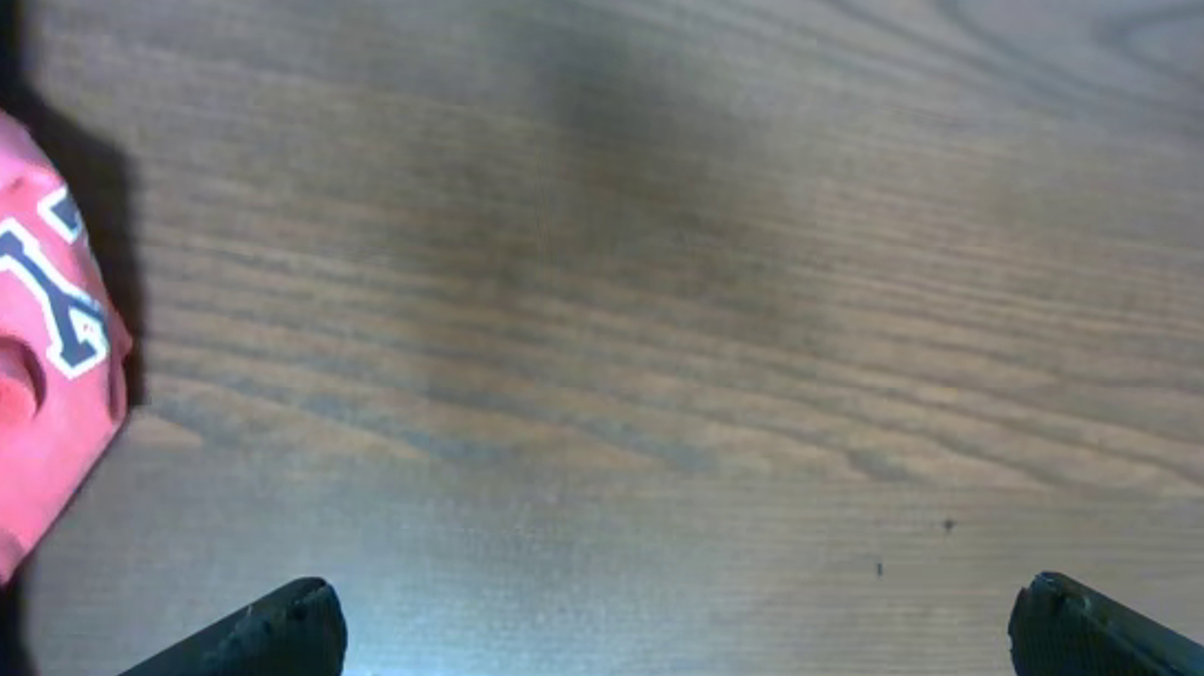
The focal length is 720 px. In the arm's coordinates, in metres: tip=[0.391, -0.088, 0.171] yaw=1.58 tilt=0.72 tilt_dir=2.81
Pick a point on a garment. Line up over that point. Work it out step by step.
Garment: pixel (51, 342)
Where the gripper would land: (541, 549)
Error right in the picture ≈ -0.147 m
Error up in the picture ≈ 0.059 m
Picture right, in the arm's axes = (cos(yaw), sin(yaw)) = (cos(1.58), sin(1.58)) = (-0.009, 1.000)
Picture up, in the arm's axes = (-sin(yaw), cos(yaw)) = (-1.000, -0.009)
Move = error right · picture right + error up · picture up = -0.147 · (-0.009, 1.000) + 0.059 · (-1.000, -0.009) = (-0.058, -0.148) m
New position = tip + move = (0.391, -0.088) + (-0.058, -0.148) = (0.333, -0.236) m
Length of the move = √((-0.058)² + (-0.148)²) = 0.159 m
Lined up before the move (within 0.02 m)? 0.159 ≥ 0.02, so no
